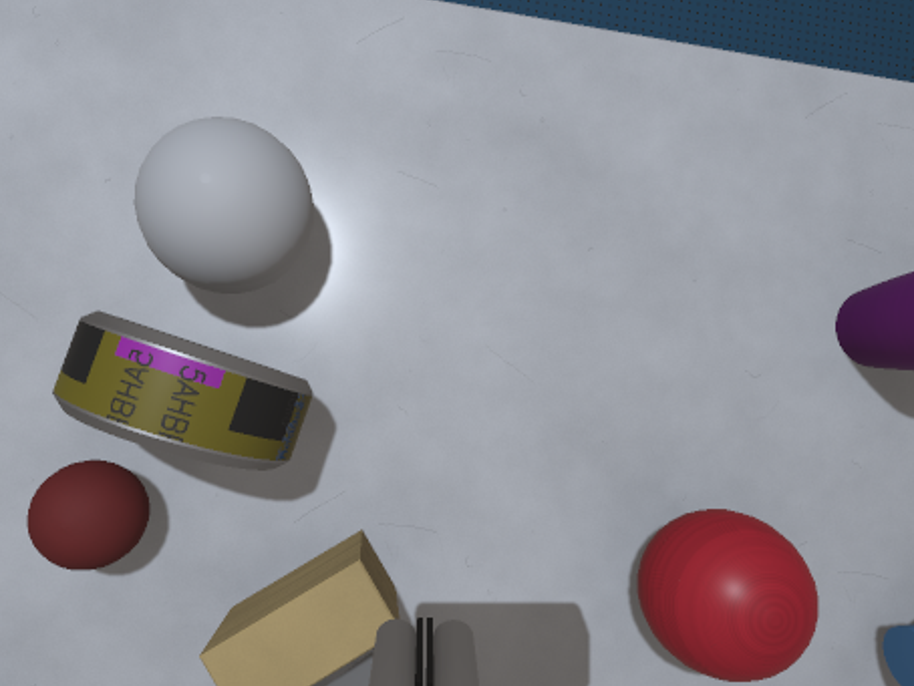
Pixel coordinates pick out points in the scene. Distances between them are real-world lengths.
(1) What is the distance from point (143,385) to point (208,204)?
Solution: 66 millimetres.
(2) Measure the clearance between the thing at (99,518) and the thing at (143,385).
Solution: 21 millimetres.
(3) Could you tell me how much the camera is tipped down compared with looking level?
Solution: 81°.
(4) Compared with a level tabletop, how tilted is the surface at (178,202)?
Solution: 22°.
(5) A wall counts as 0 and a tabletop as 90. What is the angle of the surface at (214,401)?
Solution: 66°.
